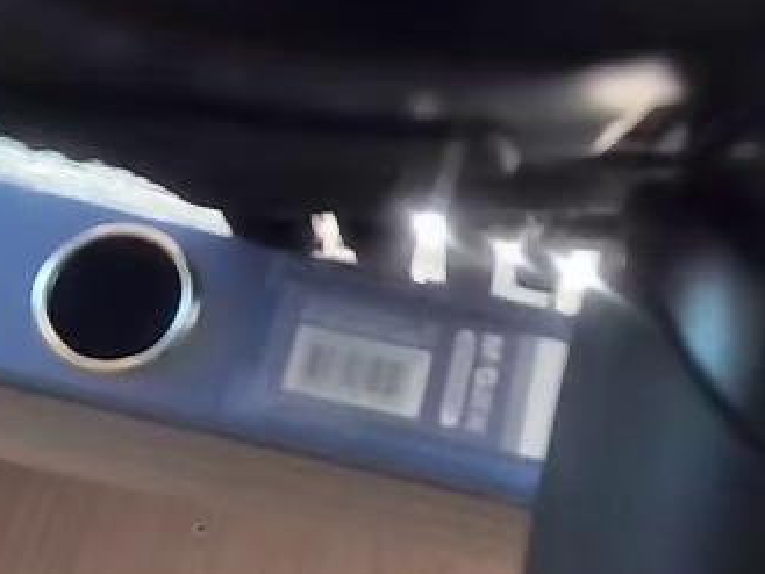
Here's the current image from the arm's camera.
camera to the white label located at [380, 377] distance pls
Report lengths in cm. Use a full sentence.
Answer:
The range from the camera to the white label located at [380, 377] is 16.3 cm.
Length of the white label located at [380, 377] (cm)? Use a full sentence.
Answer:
In the real world, the longest dimension of the white label located at [380, 377] is about 3.3 cm.
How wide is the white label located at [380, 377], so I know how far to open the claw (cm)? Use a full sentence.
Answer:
The real width of the white label located at [380, 377] is roughly 1.6 cm.
